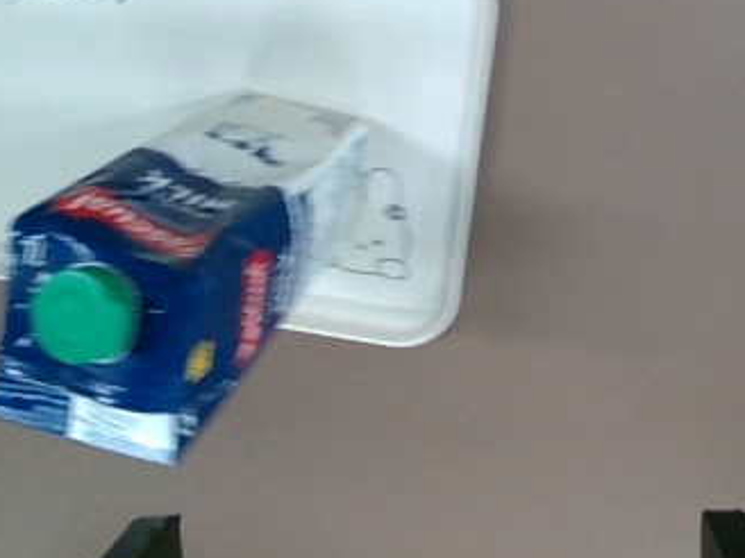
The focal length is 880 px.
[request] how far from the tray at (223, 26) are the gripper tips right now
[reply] ~0.355 meters
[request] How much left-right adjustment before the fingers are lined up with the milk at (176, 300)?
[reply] left: 0.095 meters
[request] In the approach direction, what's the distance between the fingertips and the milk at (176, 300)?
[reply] ~0.129 meters
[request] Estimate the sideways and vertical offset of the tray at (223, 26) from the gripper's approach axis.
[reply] left: 0.130 meters; up: 0.119 meters
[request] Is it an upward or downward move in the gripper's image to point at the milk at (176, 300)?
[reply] up
